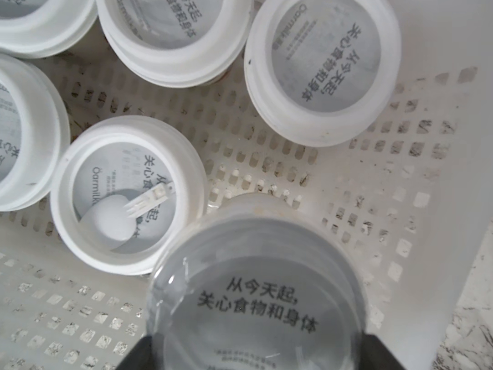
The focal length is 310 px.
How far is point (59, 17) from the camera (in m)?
0.133
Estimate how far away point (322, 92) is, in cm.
13.0
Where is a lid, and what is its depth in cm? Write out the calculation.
Position in the image: (322, 49)
Opposite edges: (248, 40), (397, 74)
Size in the image = √((397 − 248)² + (74 − 40)²) = 153 px
True size ≈ 6.4 cm
Depth = focal length × true size / size in the image = 310 × 6.4 / 153 = 13.0 cm
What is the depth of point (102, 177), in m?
0.144
